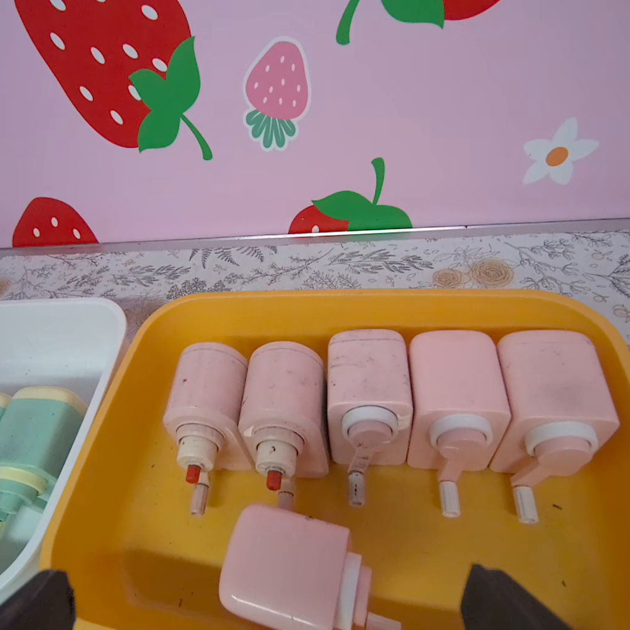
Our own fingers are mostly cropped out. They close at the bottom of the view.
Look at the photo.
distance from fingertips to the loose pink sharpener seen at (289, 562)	12.9 cm
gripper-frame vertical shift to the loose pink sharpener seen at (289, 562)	down by 9.5 cm
